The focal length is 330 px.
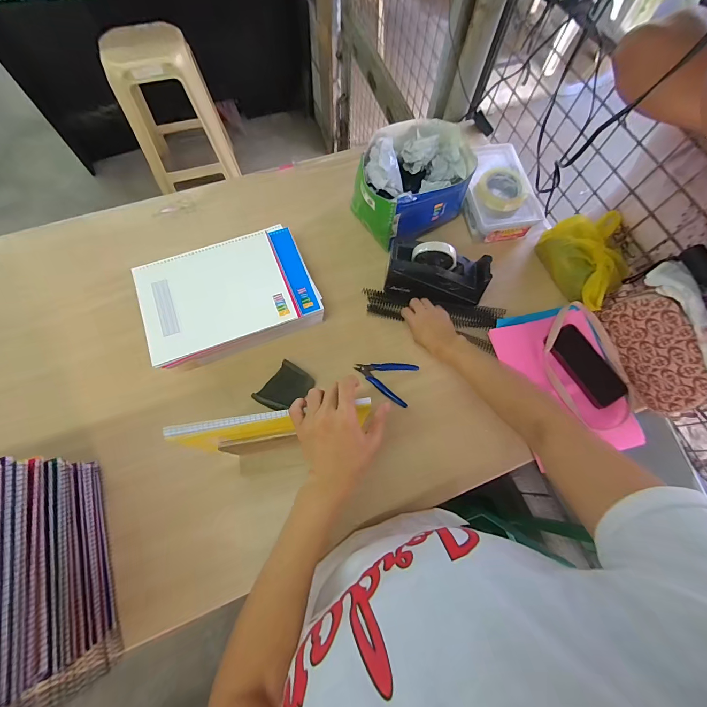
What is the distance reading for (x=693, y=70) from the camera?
1.497 ft

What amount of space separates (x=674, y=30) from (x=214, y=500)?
1.068 m

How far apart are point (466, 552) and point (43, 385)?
915mm

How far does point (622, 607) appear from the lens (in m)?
0.188

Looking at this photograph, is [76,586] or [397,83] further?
[397,83]

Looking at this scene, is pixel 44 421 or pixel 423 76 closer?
pixel 44 421

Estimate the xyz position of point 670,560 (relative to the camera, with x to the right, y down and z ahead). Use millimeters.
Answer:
(190, 124, 196)

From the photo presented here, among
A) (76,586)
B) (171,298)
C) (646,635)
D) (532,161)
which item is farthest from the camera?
(532,161)

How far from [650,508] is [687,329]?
0.513 meters

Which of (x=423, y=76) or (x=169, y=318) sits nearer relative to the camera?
(x=169, y=318)

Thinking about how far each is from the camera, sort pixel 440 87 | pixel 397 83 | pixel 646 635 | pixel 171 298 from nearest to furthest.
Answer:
1. pixel 646 635
2. pixel 171 298
3. pixel 440 87
4. pixel 397 83

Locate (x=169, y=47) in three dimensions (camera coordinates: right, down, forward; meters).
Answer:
(-0.862, -1.433, 1.534)

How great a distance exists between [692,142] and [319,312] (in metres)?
0.694

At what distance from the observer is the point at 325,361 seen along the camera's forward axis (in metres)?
0.665

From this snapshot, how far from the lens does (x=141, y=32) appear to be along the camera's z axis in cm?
153.8

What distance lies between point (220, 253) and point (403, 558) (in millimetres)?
585

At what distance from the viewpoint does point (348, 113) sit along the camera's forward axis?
6.599ft

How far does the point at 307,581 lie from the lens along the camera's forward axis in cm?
34.3

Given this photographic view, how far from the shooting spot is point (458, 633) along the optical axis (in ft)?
0.666

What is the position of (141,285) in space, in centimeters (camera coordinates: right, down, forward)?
(-38.3, -12.4, 59.4)

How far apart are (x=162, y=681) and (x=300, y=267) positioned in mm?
1541

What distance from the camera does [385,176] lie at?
0.679 meters

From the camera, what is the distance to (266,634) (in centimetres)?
31.8
